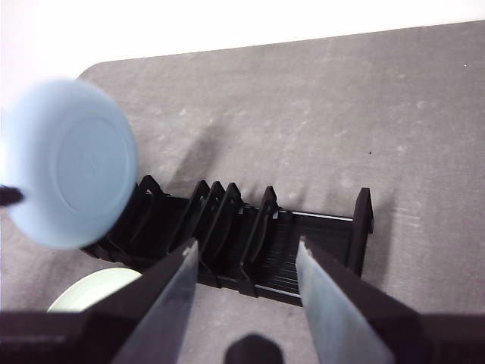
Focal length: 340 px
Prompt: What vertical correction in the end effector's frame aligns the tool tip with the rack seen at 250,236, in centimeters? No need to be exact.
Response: down 12

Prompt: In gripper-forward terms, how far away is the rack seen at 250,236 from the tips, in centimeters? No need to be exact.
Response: 21

